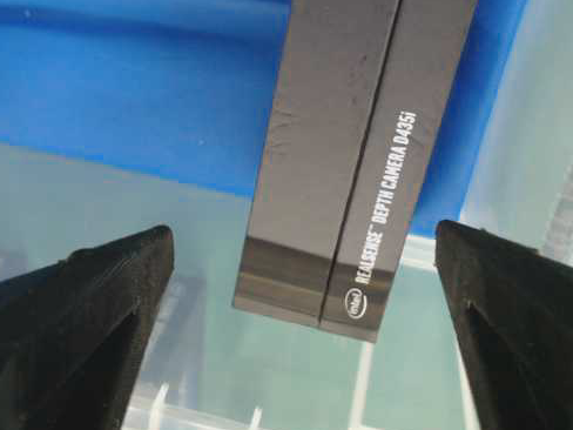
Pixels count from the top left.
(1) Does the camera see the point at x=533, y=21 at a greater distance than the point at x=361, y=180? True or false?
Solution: True.
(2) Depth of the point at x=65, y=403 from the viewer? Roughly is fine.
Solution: 12 centimeters.
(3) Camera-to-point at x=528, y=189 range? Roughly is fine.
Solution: 27 centimeters.
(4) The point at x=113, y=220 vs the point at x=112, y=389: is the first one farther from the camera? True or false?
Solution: True.
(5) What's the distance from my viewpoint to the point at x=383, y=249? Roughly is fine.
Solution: 25 centimeters.
